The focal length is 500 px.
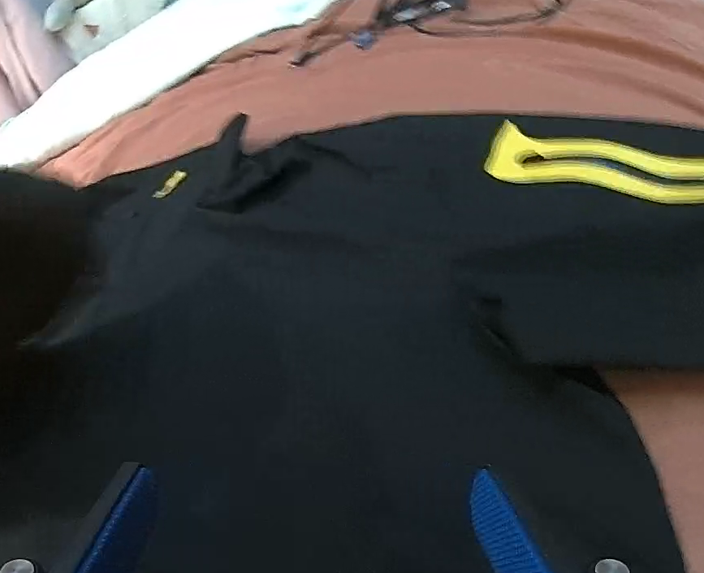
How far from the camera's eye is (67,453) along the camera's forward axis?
255 millimetres

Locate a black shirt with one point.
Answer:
(321, 295)

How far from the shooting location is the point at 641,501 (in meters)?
0.170

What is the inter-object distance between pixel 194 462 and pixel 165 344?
88 millimetres

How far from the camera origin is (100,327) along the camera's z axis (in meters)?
0.328

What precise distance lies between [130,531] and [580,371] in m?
0.194

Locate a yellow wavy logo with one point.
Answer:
[621, 169]

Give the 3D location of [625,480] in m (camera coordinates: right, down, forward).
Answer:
(0.114, 0.076, 0.177)

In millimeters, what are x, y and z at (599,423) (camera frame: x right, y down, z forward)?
(108, 56, 195)

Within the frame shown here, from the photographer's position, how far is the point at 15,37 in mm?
1111

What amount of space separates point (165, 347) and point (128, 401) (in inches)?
1.58

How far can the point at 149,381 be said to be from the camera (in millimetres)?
276

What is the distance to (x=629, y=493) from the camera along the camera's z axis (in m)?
0.173

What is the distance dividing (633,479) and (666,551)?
0.114ft

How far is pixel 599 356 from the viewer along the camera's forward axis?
0.206 meters

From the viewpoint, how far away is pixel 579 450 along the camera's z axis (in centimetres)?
18.9
